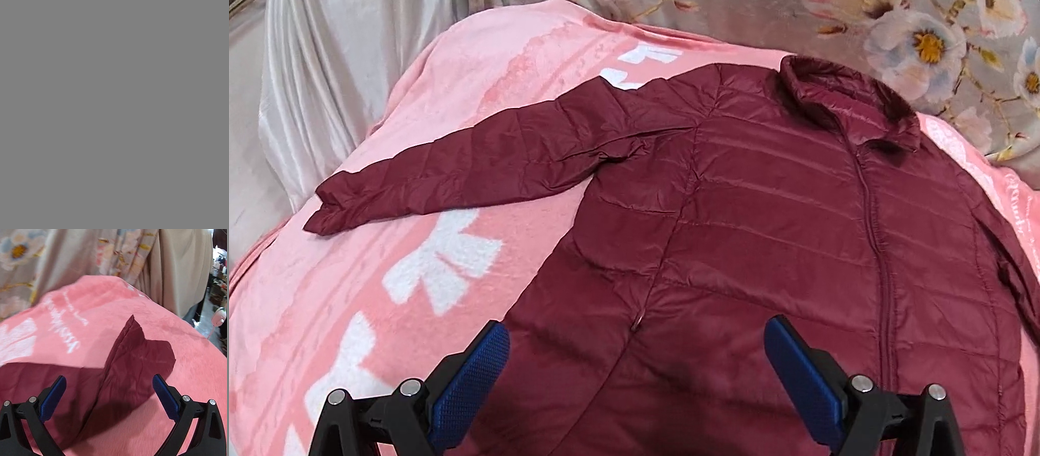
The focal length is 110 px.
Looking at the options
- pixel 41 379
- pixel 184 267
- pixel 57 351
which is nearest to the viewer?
pixel 41 379

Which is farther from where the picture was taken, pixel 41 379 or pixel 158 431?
pixel 41 379

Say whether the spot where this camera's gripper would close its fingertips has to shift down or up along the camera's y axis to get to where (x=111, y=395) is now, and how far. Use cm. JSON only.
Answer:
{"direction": "down", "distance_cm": 4.3}

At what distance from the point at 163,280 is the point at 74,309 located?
439 millimetres

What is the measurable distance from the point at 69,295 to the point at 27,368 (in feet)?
0.86

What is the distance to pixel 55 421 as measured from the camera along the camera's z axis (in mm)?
116

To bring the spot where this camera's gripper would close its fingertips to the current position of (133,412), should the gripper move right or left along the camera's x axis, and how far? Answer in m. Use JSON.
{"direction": "right", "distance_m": 0.034}

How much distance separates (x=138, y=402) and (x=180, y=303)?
1.985ft

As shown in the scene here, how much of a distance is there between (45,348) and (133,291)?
1.158ft

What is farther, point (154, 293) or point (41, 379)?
point (154, 293)

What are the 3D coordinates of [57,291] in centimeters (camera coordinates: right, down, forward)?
(-19.9, -18.4, 31.8)

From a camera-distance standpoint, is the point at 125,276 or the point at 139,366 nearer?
the point at 139,366

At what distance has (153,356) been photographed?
0.21 metres

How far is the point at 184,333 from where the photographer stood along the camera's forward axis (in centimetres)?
26.1

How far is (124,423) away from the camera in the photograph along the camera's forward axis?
0.431 feet

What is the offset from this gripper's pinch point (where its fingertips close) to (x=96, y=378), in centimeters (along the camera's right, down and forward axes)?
(-2.7, 2.1, 5.0)

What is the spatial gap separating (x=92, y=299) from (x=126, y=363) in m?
0.24

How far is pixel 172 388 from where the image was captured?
7.8cm

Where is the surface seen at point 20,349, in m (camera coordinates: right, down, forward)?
(-0.243, 0.016, 0.204)

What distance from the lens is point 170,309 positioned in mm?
542

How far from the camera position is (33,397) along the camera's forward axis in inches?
2.34

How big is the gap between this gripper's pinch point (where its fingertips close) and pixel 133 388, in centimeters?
6.2

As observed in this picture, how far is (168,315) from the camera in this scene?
30.8 cm

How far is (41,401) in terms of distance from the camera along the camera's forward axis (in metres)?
0.06

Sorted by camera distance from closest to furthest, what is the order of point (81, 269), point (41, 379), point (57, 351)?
point (41, 379) → point (57, 351) → point (81, 269)

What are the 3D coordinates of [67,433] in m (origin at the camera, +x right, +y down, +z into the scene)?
(-0.069, 0.137, 0.108)

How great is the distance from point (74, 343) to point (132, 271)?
1.329 ft
